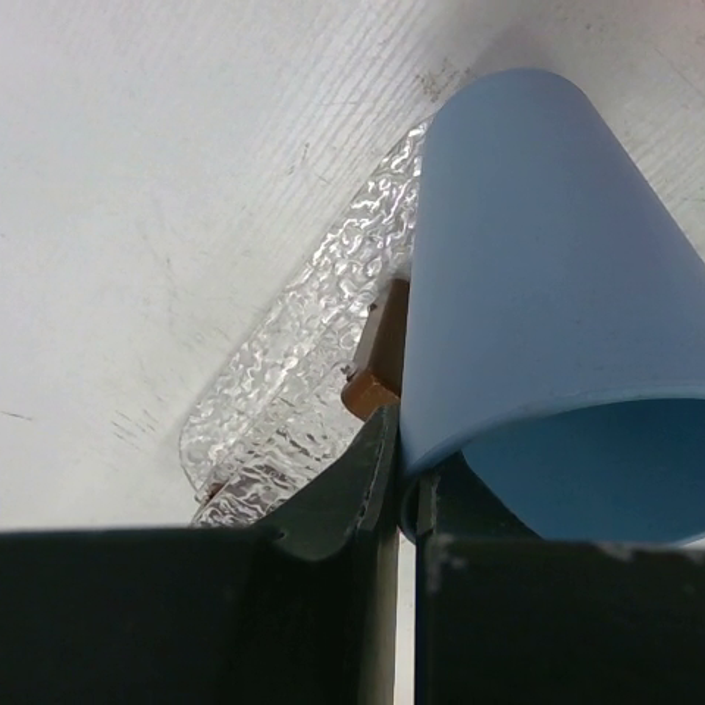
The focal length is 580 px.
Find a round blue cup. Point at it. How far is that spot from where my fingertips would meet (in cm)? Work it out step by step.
Where the fingertips would meet: pixel (413, 425), depth ≈ 14.9 cm
Round blue cup: pixel (580, 359), depth ≈ 9.6 cm
Forward = object depth − fingertip depth = 9.6 − 14.9 = -5.3 cm
Right of the fingertips ≈ 3.0 cm
Down from the fingertips ≈ -1.7 cm
Total distance = √(forward² + right² + down²) = √((-5.3)² + 3.0² + (-1.7)²) = 6.3 cm
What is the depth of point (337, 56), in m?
0.215
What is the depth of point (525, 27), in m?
0.206
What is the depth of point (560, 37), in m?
0.207
